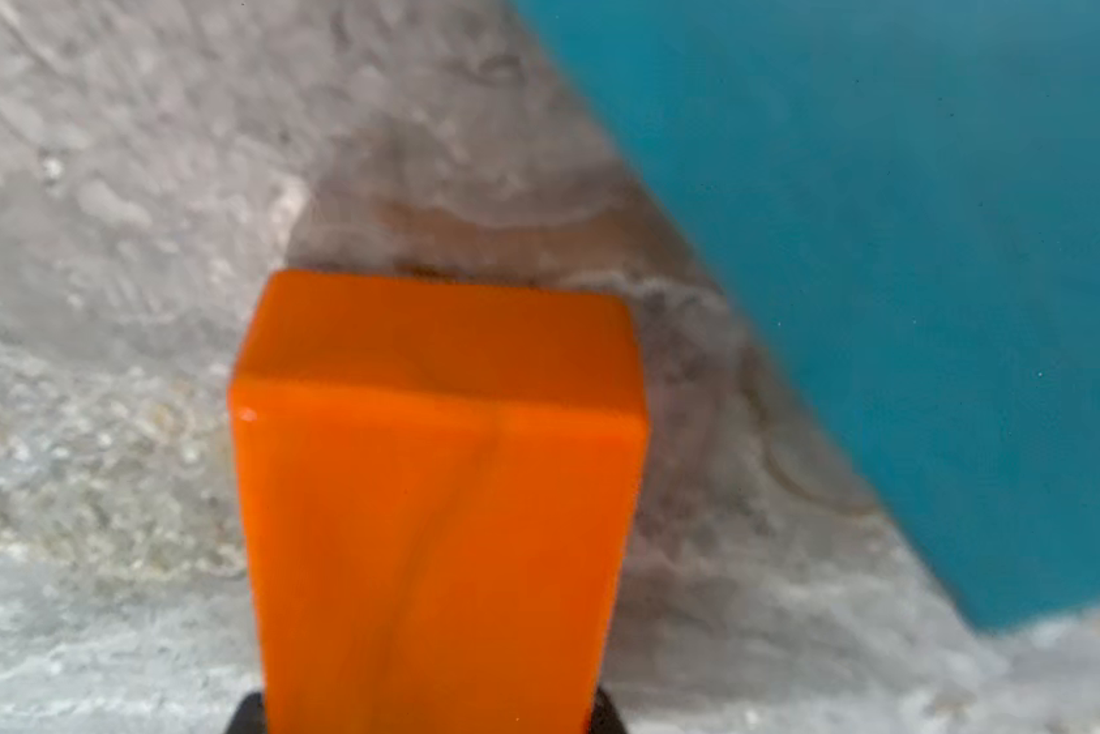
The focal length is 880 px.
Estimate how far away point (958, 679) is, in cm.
8.5
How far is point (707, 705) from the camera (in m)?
0.094
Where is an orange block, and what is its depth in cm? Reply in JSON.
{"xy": [437, 413], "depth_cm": 6.0}
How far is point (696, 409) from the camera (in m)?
0.073
